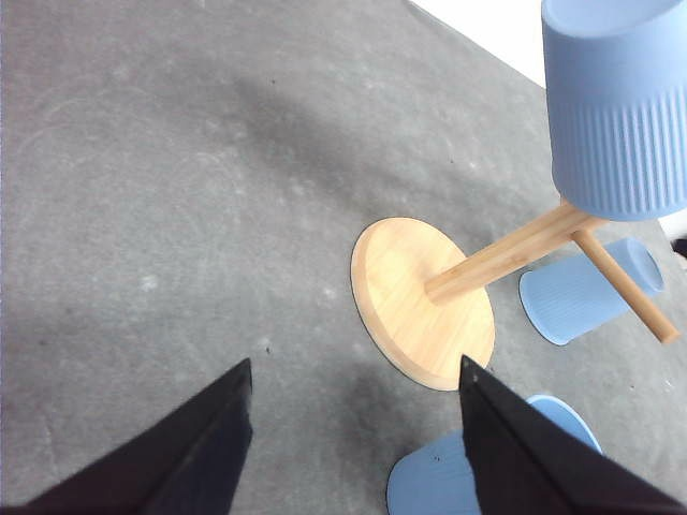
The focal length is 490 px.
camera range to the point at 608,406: 51.7 centimeters
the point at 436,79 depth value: 62.4 centimeters
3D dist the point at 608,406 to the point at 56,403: 50.5 centimeters
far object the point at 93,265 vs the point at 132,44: the point at 132,44
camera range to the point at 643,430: 53.9 centimeters
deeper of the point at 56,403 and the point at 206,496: the point at 56,403
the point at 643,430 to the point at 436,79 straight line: 47.6 centimeters
